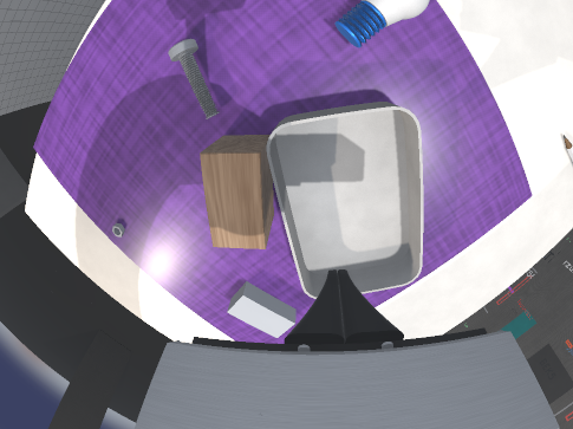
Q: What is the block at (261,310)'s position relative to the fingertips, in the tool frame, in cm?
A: left 7.1, then down 11.0, then forward 6.8
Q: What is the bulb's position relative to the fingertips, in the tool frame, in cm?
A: right 3.3, then up 15.7, then forward 6.3
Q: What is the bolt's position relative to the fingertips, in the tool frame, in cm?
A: left 10.3, then up 11.5, then forward 7.9
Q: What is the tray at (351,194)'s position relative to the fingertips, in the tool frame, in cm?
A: right 1.7, then up 0.8, then forward 9.2
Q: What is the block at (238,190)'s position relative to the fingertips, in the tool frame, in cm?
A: left 6.3, then up 3.6, then forward 3.8
